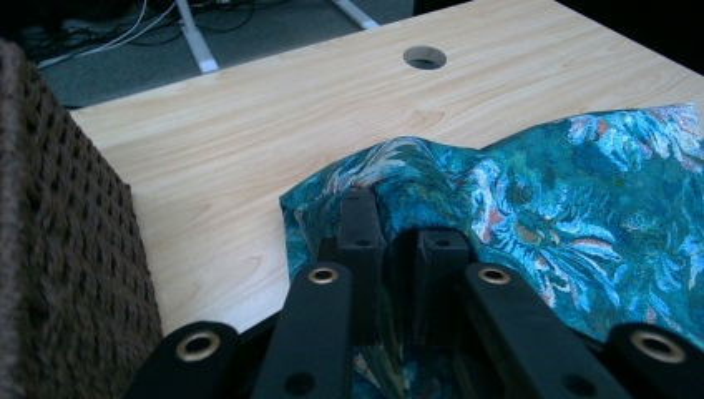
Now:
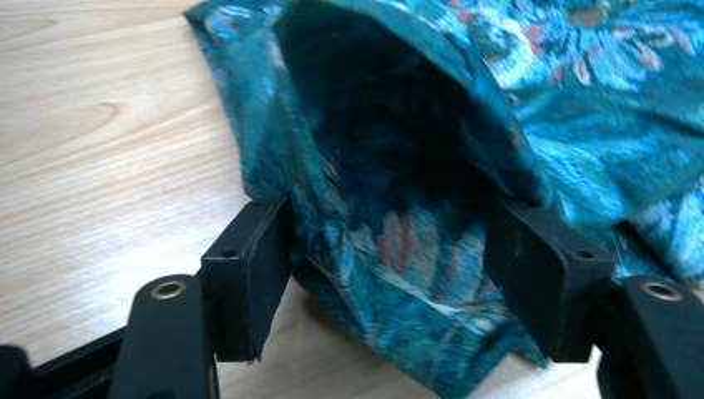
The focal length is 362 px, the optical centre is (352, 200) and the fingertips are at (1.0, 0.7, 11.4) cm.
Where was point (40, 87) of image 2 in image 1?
[215, 251]
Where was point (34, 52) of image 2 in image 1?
[205, 228]
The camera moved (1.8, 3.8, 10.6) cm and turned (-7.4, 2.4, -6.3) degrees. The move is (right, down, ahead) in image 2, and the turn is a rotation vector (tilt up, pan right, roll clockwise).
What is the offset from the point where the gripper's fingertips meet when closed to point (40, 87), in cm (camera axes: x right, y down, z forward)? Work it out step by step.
Match in image 1: (215, 251)
Lens distortion: small
With the camera's turn undone = (215, 251) rotated by (7.4, -2.4, 6.3) degrees = (196, 188)
Shift in x = 196 - 40 = 156 px
Pixels from centre = 196 - 352 = -156 px
Depth = (focal length * move right - pixels from centre * move ahead) / shift = (362 * 1.8 - (-156) * 10.6) / 156 = (651.6 - (-1653.6)) / 156 = 2305.2 / 156 = 14.8 cm
Right of the camera = (x - centre x) * depth / focal length = (40 - 352) * 14.8 / 362 = -12.8 cm
Down from the camera = (y - centre y) * depth / focal length = (87 - 200) * 14.8 / 362 = -4.6 cm
Offset = (right, down, depth) - fingertips = (-12.8, -4.6, 14.8) - (1.0, 0.7, 11.4) = (-13.8, -5.3, 3.4) cm
Is that point where the fingertips would close? no
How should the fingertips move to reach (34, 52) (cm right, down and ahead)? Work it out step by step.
Match in image 1: (205, 228)
Lens distortion: small
With the camera's turn undone = (205, 228) rotated by (7.4, -2.4, 6.3) degrees = (187, 164)
Shift in x = 187 - 34 = 153 px
Pixels from centre = 187 - 352 = -165 px
Depth = (focal length * move right - pixels from centre * move ahead) / shift = (362 * 1.8 - (-165) * 10.6) / 153 = (651.6 - (-1749)) / 153 = 2400.6 / 153 = 15.7 cm
Right of the camera: about -14.0 cm
Down from the camera: about -6.5 cm
Offset = (right, down, depth) - fingertips = (-14.0, -6.5, 15.7) - (1.0, 0.7, 11.4) = (-15.0, -7.2, 4.3) cm
Is that point where the fingertips would close? no
